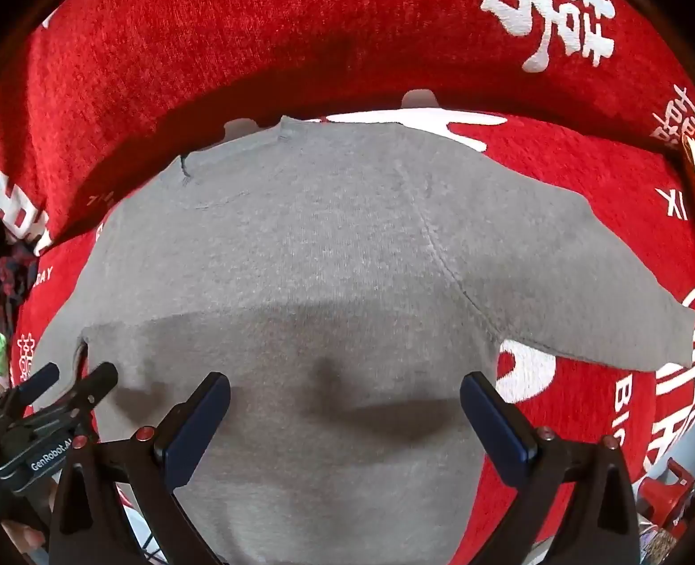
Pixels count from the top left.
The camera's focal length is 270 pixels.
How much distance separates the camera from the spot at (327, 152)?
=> 225 mm
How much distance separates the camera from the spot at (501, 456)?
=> 68 mm
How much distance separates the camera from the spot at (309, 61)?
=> 175 mm
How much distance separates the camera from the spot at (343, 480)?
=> 160 mm
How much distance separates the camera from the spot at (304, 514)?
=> 156 mm
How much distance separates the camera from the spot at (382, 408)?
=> 170 mm
